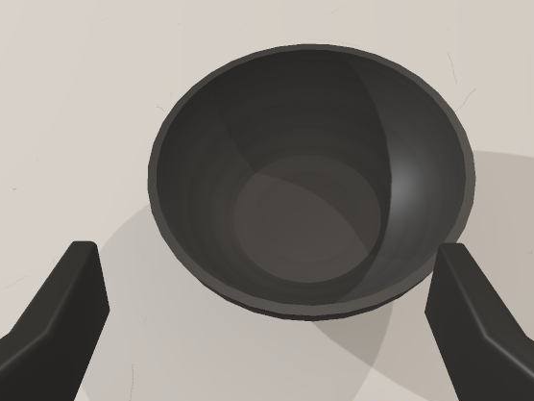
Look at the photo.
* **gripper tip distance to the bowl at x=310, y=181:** 9.9 centimeters
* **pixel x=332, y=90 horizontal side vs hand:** Right
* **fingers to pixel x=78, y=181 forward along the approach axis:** 10.6 centimeters
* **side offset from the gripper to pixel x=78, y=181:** Left: 8.1 centimeters
